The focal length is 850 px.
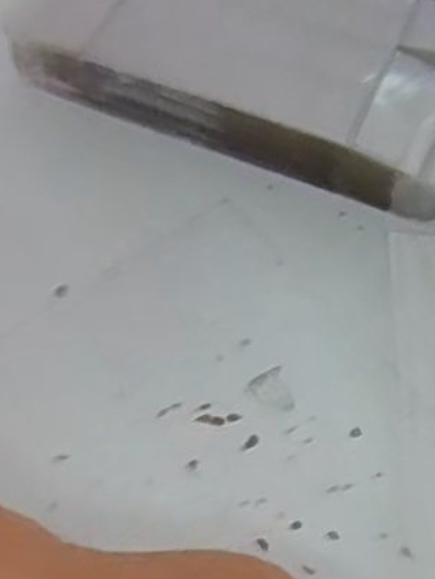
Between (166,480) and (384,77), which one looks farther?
(384,77)

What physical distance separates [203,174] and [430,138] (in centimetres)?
9.6

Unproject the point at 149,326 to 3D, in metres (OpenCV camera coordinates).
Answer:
(-0.025, 0.014, 0.319)

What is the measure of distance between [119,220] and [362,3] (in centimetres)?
13.9

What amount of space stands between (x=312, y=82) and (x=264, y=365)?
11.9 centimetres

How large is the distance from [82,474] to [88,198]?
12.5 centimetres

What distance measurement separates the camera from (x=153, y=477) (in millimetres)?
284

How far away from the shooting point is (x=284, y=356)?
1.022 feet

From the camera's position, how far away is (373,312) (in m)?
0.316

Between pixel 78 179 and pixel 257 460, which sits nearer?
pixel 257 460

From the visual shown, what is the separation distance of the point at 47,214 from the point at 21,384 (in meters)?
0.080

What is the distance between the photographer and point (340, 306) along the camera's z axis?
1.051 feet

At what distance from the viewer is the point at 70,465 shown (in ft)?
0.941

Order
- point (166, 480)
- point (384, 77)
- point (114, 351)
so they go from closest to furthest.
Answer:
point (166, 480)
point (114, 351)
point (384, 77)

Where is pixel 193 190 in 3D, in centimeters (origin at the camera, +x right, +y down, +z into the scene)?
(-1.0, -4.2, 36.1)

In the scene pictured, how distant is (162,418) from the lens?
0.296 meters

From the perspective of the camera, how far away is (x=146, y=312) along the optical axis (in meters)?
0.323

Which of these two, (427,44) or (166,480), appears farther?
(427,44)

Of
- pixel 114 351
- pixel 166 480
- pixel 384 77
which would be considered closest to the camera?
pixel 166 480

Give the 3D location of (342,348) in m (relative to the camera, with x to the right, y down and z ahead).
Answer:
(0.046, 0.022, 0.310)

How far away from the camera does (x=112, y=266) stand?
13.33 inches

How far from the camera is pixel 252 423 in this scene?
0.970 ft

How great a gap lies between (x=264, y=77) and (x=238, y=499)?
16.9 centimetres
